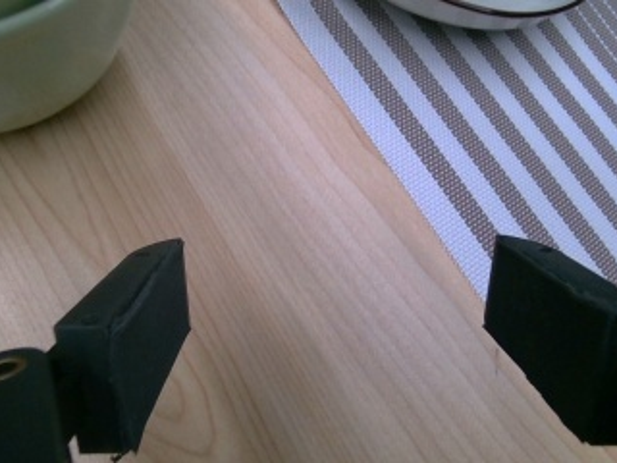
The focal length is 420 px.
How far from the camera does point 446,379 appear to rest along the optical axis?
0.151 meters

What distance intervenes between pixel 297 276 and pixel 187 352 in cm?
4.4

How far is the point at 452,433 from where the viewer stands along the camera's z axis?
14.6 centimetres

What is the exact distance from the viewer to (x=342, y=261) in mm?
155

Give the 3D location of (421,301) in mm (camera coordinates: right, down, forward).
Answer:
(42, 26, 158)

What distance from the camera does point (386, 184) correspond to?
169 mm

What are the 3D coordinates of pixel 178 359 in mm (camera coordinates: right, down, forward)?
(-41, 40, 131)

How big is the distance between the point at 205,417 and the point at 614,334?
0.358 feet

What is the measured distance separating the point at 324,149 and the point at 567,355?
115 millimetres

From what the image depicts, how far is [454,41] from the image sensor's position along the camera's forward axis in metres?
0.203

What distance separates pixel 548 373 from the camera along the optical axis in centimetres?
7.8

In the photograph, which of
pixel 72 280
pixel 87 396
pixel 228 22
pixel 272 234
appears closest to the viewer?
pixel 87 396

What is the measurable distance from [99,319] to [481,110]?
0.186 meters

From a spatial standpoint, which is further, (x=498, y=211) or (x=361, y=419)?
(x=498, y=211)

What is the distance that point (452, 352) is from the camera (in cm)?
15.5

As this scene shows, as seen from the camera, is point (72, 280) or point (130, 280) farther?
point (72, 280)

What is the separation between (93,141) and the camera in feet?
0.472
